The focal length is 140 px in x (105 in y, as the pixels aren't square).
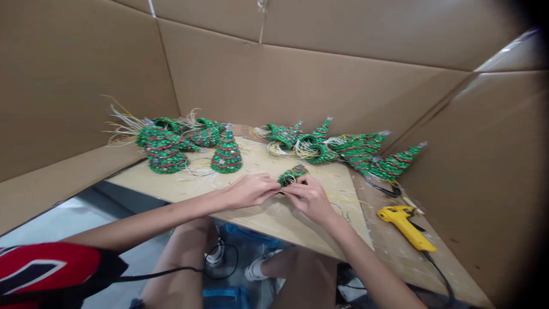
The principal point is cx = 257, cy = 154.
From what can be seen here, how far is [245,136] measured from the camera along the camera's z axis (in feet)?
2.143

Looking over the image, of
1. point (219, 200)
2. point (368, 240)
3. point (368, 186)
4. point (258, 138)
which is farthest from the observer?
point (258, 138)

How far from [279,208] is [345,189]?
0.835ft

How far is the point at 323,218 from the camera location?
24.7 centimetres

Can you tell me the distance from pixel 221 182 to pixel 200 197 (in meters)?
0.145

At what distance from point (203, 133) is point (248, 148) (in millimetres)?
183

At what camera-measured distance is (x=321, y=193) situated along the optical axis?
0.853 feet

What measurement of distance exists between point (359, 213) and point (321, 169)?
0.680 ft

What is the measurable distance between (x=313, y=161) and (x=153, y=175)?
1.725 ft

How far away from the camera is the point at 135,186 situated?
34.7 centimetres

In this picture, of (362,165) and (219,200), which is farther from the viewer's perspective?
(362,165)

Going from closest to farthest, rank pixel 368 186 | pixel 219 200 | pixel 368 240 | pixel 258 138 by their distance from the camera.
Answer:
pixel 219 200
pixel 368 240
pixel 368 186
pixel 258 138

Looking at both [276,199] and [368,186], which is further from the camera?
[368,186]

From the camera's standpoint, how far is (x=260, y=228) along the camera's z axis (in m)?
0.295

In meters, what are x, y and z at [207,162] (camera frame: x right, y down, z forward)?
(-0.166, 0.035, 0.449)

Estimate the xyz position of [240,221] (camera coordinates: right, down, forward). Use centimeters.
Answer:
(-3.8, 19.5, 30.1)

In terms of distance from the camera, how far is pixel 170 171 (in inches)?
15.06

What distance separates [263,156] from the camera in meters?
0.534

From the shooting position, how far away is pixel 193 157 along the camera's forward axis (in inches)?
18.28

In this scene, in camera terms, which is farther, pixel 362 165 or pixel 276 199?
pixel 362 165

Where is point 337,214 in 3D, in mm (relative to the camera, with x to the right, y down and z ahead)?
(149, 149, 255)

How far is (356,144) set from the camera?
1.682 ft

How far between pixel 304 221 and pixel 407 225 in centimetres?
25.5
